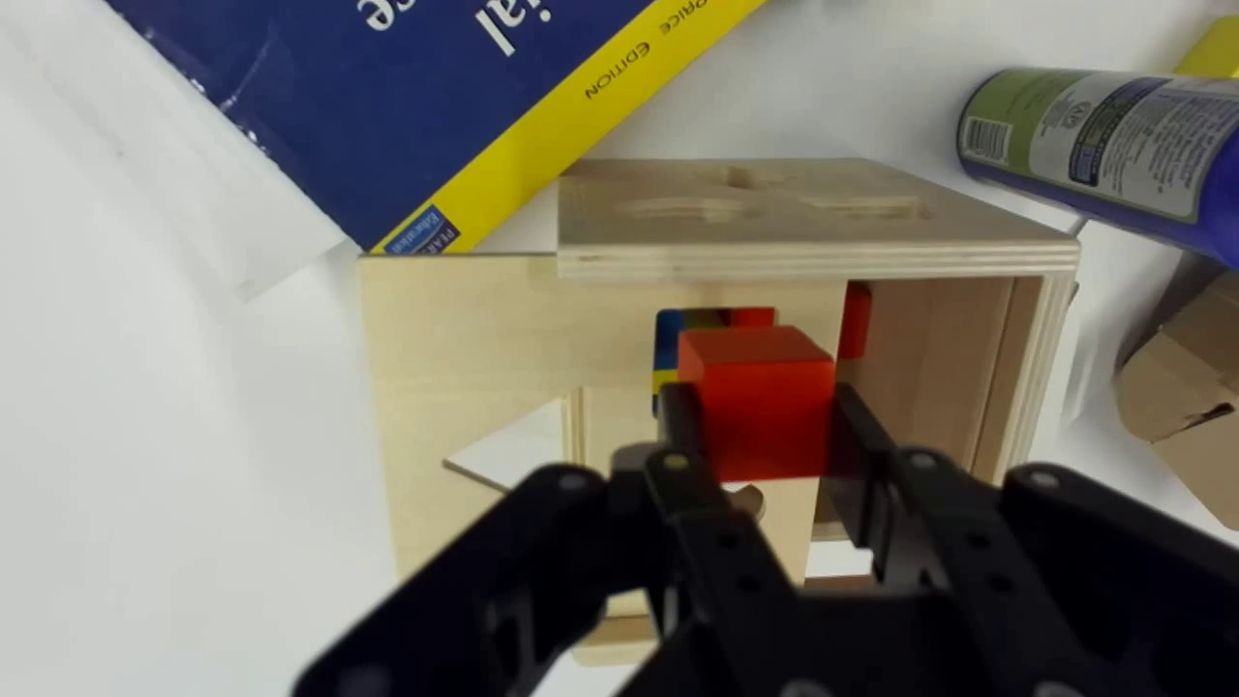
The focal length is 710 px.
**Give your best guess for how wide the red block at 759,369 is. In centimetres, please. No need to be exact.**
roughly 3 cm

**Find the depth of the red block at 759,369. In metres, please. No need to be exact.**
Maybe 0.15 m.

